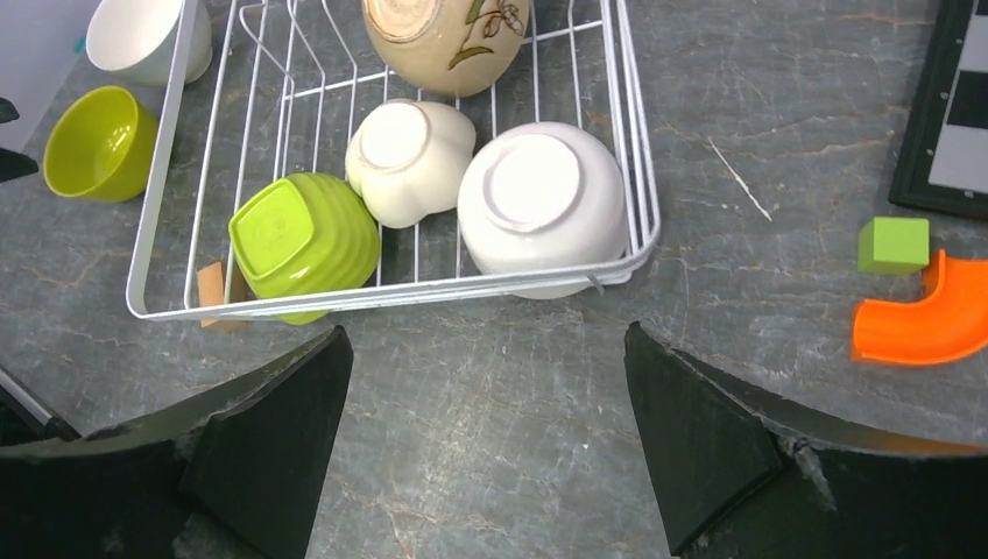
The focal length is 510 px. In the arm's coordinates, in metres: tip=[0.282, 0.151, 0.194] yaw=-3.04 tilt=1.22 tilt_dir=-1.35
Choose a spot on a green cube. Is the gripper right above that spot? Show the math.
Green cube: pixel (894, 245)
Going straight down, the gripper lands at: (577, 394)
Error right in the image ~ 0.175 m
Error up in the image ~ 0.071 m
Image right, in the arm's axes = (cos(yaw), sin(yaw)) = (cos(-3.04), sin(-3.04)) = (-0.995, -0.101)
Image up, in the arm's axes = (-sin(yaw), cos(yaw)) = (0.101, -0.995)
Move = error right * image right + error up * image up = 0.175 * (-0.995, -0.101) + 0.071 * (0.101, -0.995) = (-0.167, -0.088) m
Target = tip + move = (0.282, 0.151) + (-0.167, -0.088) = (0.115, 0.063) m
Distance to move = sqrt((-0.167)**2 + (-0.088)**2) = 0.189 m
Lined up (within 0.02 m)? 0.189 >= 0.02, so no
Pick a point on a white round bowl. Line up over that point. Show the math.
White round bowl: pixel (542, 203)
Going straight down, the gripper lands at: (577, 394)
Error right in the image ~ -0.002 m
Error up in the image ~ 0.096 m
Image right, in the arm's axes = (cos(yaw), sin(yaw)) = (cos(-3.04), sin(-3.04)) = (-0.995, -0.101)
Image up, in the arm's axes = (-sin(yaw), cos(yaw)) = (0.101, -0.995)
Move = error right * image right + error up * image up = -0.002 * (-0.995, -0.101) + 0.096 * (0.101, -0.995) = (0.012, -0.095) m
Target = tip + move = (0.282, 0.151) + (0.012, -0.095) = (0.294, 0.056) m
Distance to move = sqrt(0.012**2 + (-0.095)**2) = 0.096 m
Lined up before moving (within 0.02 m)? 0.096 >= 0.02, so no
